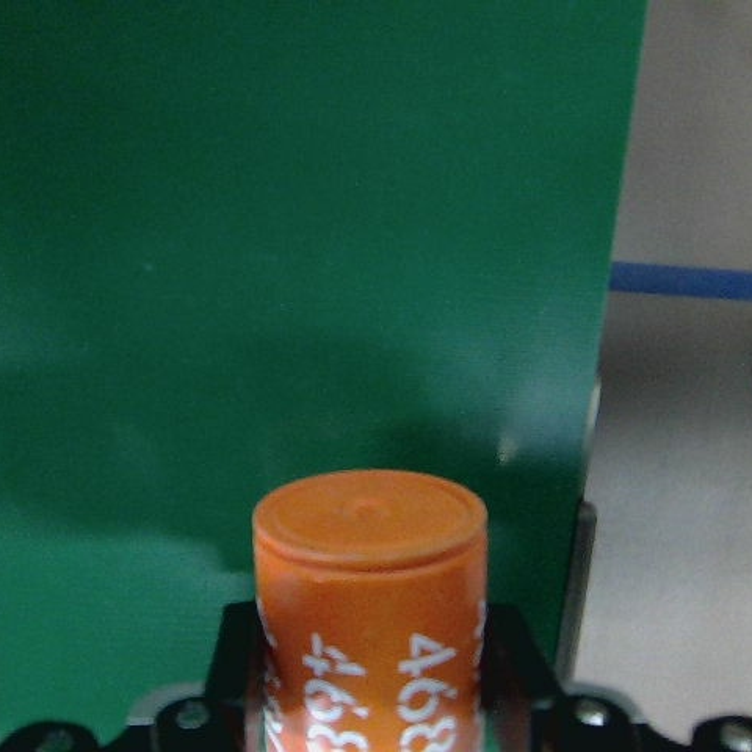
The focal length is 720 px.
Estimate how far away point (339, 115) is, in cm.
16.6
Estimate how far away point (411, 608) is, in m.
0.13
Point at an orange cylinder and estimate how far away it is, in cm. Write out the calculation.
Pixel: (368, 555)
Endpoints: (260, 611), (484, 611)
Size in pixels = 484 - 260 = 224 px
True size ~ 4.4 cm
Distance from the camera = focal length * true size / size in pixels = 720 * 4.4 / 224 = 14.1 cm
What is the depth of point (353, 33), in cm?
16.3
